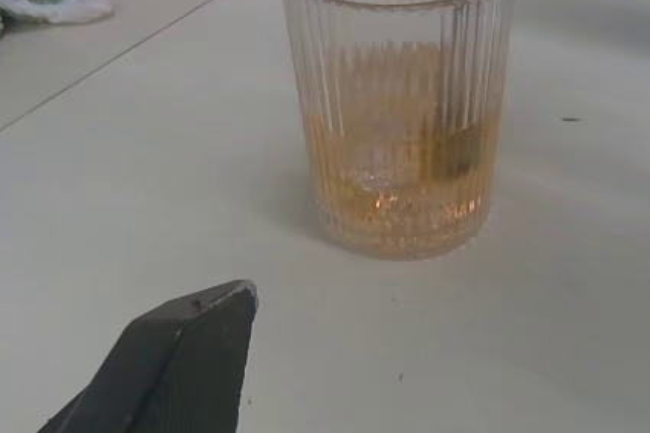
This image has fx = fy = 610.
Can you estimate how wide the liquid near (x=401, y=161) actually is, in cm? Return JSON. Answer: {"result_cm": 6.3}
